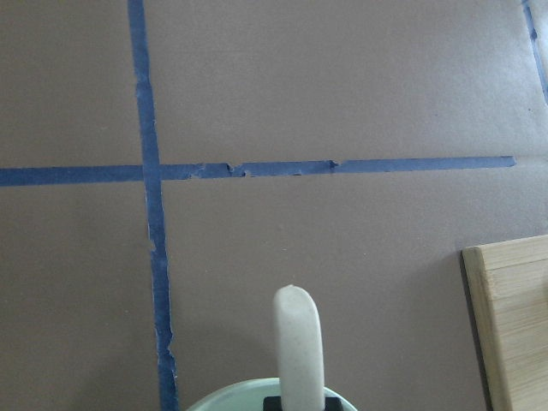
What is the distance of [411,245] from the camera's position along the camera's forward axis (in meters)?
0.307

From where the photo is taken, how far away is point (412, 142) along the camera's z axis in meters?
0.326

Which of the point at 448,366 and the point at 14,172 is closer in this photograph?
the point at 14,172

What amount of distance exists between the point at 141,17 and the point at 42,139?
102 mm

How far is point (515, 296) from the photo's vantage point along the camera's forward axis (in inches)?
12.31

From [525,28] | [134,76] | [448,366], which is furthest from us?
[525,28]

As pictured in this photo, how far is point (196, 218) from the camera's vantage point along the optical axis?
0.813 feet

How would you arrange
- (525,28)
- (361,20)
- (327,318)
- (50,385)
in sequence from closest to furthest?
1. (50,385)
2. (327,318)
3. (361,20)
4. (525,28)

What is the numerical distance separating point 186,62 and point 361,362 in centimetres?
23.4

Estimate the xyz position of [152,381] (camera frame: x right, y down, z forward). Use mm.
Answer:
(-68, 97, 222)

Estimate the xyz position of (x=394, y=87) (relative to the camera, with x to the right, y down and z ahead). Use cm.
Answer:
(9.9, -9.9, 32.9)

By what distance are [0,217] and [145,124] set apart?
94 millimetres

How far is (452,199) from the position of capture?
0.332m

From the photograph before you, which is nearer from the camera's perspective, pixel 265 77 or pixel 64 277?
pixel 64 277

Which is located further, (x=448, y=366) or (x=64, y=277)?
(x=448, y=366)

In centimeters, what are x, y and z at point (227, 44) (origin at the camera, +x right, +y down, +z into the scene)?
(-3.3, -11.4, 27.8)

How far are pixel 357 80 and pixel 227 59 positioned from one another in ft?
0.348

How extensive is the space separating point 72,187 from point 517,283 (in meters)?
0.329

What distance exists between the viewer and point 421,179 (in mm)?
323

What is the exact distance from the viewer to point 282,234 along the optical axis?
0.879ft

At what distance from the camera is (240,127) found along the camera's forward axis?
0.270m

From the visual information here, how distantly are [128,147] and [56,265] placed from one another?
78 mm

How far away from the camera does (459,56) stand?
36.6 cm
